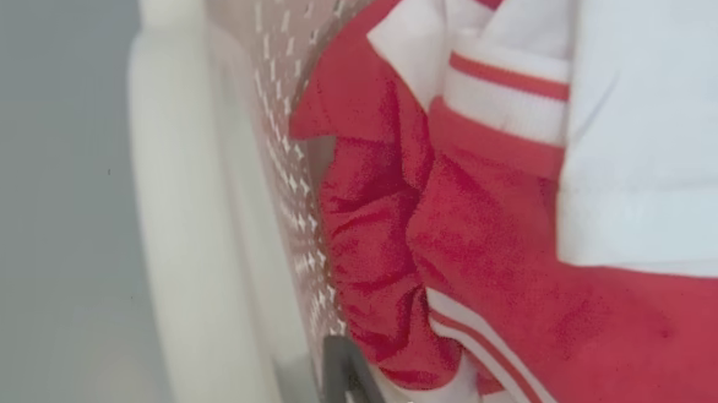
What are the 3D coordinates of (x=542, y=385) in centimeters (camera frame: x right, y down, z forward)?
(4.1, 4.2, 13.6)

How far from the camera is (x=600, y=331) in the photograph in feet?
0.416

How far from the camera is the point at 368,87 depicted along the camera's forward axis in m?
0.160

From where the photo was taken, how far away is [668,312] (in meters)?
0.122

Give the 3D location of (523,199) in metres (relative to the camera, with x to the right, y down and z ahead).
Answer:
(0.035, 0.000, 0.135)

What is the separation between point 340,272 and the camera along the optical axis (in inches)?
6.76

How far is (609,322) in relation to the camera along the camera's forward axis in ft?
0.415

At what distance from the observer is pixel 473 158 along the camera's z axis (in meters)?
0.138

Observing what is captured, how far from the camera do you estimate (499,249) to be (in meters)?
0.141

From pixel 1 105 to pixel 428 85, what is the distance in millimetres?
348

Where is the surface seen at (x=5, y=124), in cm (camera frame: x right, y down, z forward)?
(-23.6, -5.2, 38.2)

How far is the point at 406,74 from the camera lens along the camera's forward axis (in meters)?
0.154

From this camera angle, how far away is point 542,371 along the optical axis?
0.133 m
